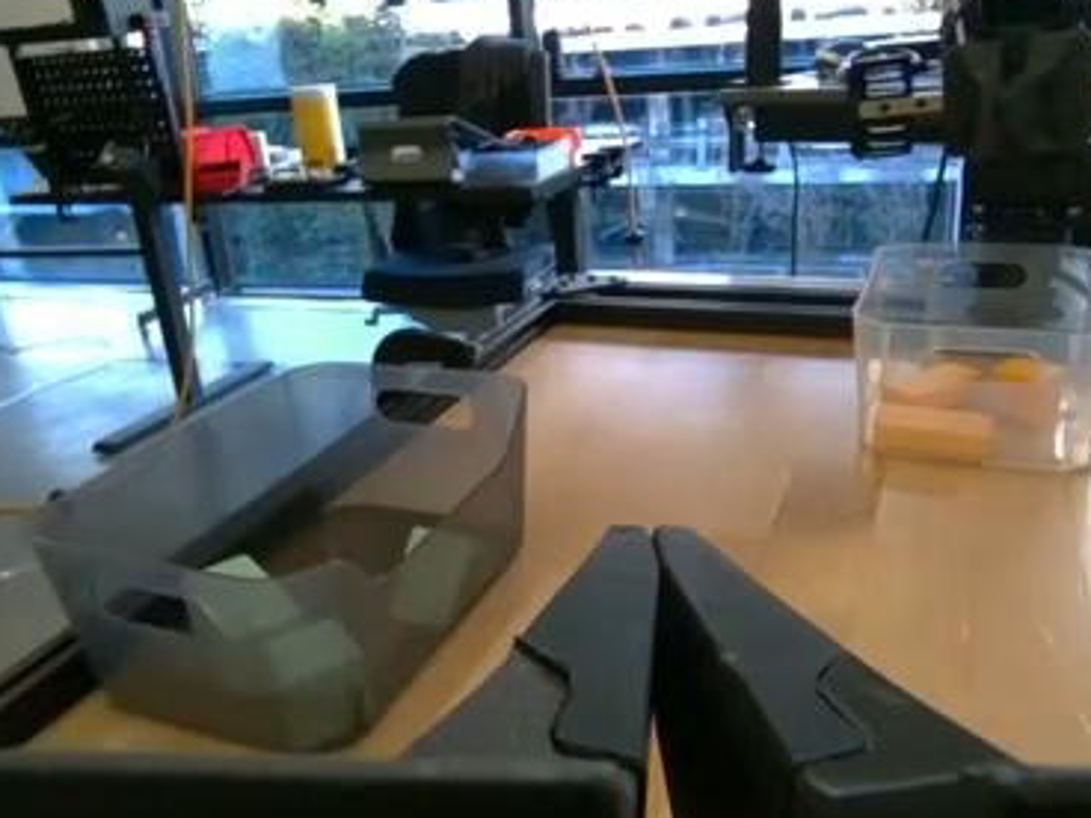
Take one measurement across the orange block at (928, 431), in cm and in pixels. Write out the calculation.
Actual size ~ 6.3 cm
Edge pixels: (876, 427), (994, 438)
Size in the image = sqrt((994 - 876)**2 + (438 - 427)**2) = 119 px
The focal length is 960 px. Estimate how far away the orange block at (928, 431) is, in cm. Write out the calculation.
Depth = focal length * actual size / size in the image = 960 * 6.3 / 119 = 50.8 cm
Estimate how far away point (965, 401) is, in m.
0.529
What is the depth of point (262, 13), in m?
3.419
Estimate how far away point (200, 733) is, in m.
0.370
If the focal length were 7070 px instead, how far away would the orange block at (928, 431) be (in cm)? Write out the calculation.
Depth = focal length * actual size / size in the image = 7070 * 6.3 / 119 = 374.3 cm
